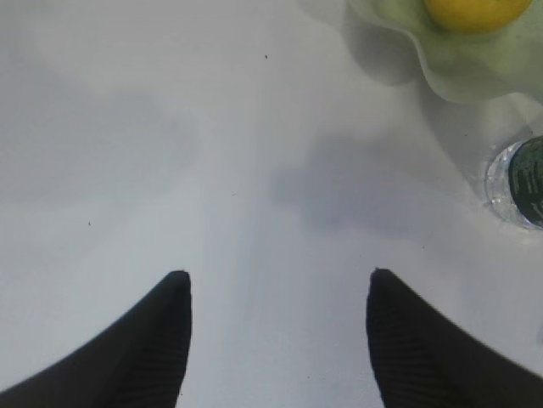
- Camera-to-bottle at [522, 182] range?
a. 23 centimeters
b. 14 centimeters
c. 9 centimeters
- a
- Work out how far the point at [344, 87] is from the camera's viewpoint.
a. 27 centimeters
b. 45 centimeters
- a
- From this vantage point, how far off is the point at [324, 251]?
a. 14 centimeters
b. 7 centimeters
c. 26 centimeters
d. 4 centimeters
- c
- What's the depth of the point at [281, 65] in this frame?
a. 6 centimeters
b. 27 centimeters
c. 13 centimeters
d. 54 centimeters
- b
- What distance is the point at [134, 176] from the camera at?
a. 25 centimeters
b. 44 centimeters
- a
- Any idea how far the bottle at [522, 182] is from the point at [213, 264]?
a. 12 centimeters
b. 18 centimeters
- b
